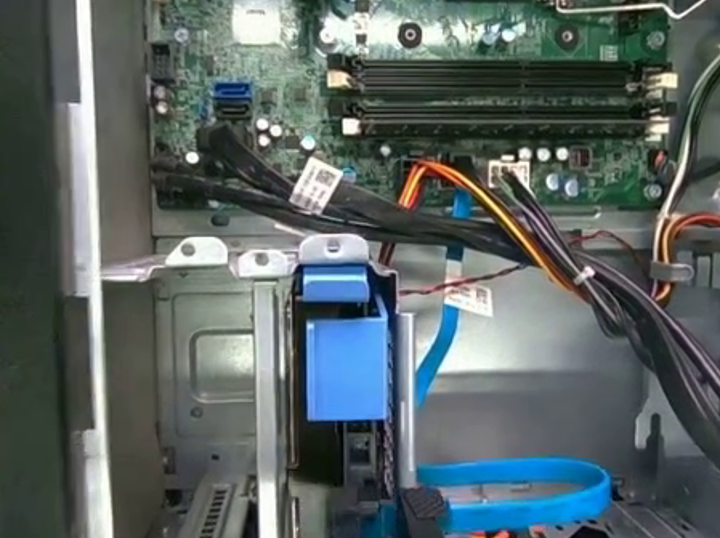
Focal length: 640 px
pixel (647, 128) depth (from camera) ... 29.5 centimetres
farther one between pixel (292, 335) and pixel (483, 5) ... pixel (483, 5)
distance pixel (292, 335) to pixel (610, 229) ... 21.2 centimetres
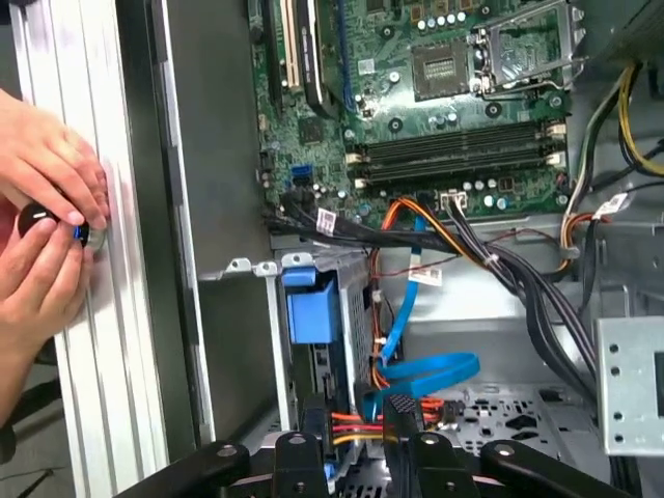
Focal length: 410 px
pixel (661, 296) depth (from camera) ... 18.9 centimetres
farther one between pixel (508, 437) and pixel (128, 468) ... pixel (128, 468)
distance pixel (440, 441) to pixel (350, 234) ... 18.3 centimetres
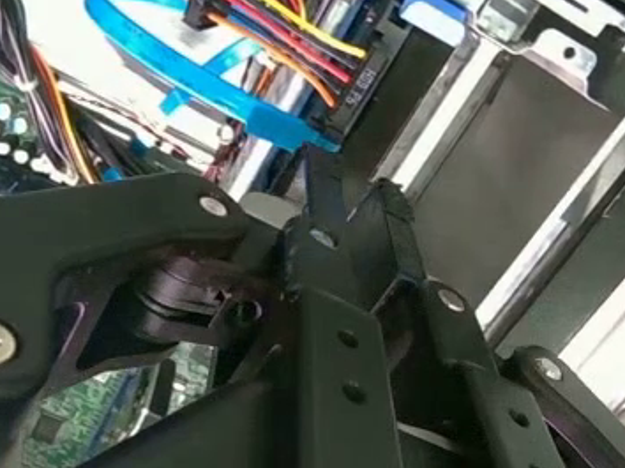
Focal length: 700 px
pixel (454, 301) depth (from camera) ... 12.6 centimetres
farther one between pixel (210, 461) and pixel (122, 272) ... pixel (122, 272)
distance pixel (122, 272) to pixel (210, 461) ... 3.2 centimetres
